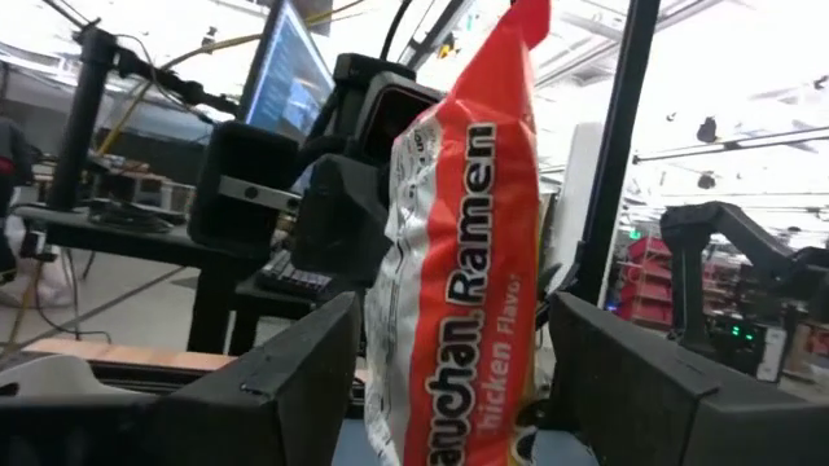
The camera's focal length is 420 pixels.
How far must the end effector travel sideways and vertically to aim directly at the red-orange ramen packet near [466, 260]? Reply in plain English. Correction is 0.1 cm right and 1.9 cm up.
